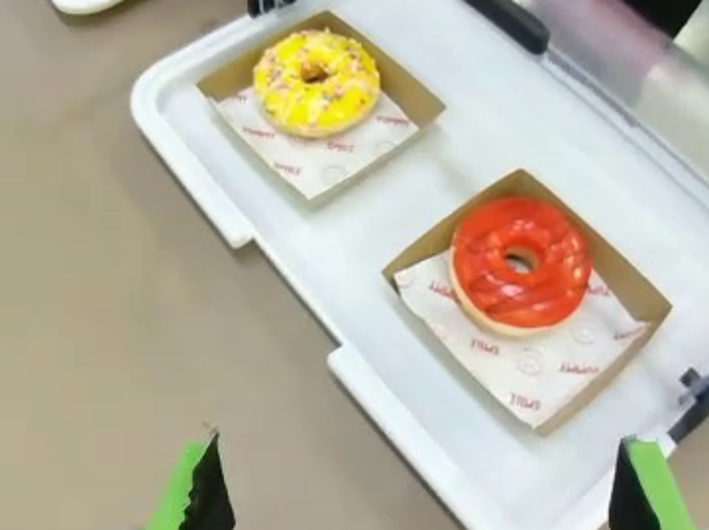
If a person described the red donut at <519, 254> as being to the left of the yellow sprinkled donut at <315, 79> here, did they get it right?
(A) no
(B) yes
(A)
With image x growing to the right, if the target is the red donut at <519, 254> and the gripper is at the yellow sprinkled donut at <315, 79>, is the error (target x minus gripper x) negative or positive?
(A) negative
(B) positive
(B)
